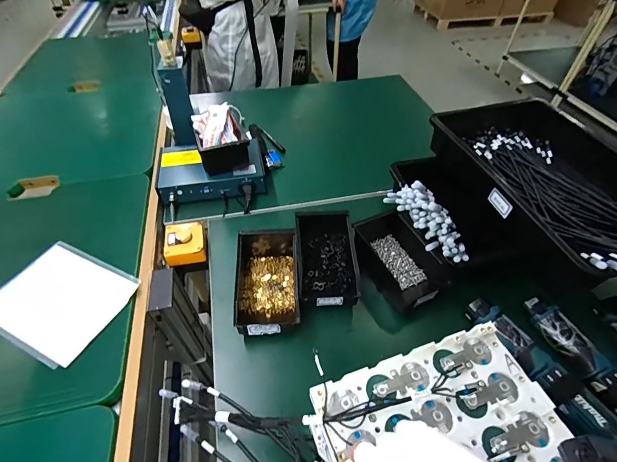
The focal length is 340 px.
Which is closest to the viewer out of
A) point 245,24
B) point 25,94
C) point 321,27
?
point 25,94

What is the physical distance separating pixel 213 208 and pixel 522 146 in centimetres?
69.6

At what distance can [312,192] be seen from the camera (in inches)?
60.19

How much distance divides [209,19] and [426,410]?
4.841ft

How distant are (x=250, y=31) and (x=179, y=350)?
1.210 m

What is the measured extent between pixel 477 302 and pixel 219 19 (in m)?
1.323

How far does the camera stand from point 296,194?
5.055ft

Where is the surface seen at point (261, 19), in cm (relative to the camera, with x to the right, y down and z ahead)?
(-18.8, -84.7, 134.1)

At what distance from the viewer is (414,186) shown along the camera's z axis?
0.594m

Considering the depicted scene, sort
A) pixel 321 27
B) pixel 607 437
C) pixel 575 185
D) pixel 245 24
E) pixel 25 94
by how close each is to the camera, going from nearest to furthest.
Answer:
pixel 607 437 → pixel 575 185 → pixel 25 94 → pixel 245 24 → pixel 321 27

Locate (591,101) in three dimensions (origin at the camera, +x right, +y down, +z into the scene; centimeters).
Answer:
(181.7, -83.2, 215.5)

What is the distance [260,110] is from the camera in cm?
137.5

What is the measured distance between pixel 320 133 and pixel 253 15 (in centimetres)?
51.6

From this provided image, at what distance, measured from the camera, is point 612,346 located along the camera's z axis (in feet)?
1.785

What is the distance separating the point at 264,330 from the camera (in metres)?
0.521

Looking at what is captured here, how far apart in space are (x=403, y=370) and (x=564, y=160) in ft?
2.046

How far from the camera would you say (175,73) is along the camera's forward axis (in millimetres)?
757

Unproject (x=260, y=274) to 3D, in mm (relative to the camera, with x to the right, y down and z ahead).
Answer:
(-88, 81, 618)

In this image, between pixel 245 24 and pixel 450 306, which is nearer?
pixel 450 306

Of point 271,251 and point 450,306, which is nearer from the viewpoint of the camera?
point 450,306

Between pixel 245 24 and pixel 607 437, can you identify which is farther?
pixel 245 24

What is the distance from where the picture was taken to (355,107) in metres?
1.291

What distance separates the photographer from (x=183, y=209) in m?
0.726
